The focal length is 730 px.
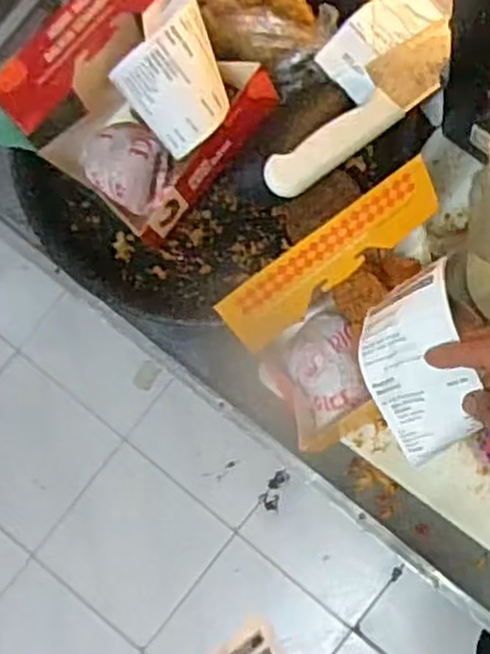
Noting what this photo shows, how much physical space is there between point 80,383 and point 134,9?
3.363ft

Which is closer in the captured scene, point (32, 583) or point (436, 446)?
point (436, 446)

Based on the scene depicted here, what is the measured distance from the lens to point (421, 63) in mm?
634

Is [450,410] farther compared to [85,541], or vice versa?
[85,541]

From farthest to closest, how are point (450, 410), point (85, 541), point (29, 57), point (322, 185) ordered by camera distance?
1. point (85, 541)
2. point (322, 185)
3. point (29, 57)
4. point (450, 410)

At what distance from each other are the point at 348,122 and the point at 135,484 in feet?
3.415

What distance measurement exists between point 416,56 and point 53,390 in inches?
43.44

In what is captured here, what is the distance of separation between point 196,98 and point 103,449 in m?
1.037

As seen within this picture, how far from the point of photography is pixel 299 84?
66.5 centimetres

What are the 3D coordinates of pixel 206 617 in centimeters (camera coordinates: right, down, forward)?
(-7.2, 55.7, 136.5)

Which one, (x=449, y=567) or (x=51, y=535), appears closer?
(x=449, y=567)

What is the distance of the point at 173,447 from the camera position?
145.9 cm

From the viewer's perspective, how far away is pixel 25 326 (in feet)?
5.062

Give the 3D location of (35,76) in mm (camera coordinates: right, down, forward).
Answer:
(-142, -172, 563)

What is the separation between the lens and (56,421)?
5.034 feet

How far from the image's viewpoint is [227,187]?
0.665 m

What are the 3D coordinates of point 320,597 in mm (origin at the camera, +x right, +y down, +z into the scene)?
(142, 516, 1333)

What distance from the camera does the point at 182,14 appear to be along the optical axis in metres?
0.590

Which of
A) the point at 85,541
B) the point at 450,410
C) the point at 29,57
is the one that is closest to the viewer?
the point at 450,410

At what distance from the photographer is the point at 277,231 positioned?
2.143 ft

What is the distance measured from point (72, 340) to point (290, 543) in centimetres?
58.7

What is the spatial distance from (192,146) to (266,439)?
0.252m

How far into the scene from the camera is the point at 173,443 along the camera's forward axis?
1.461 meters
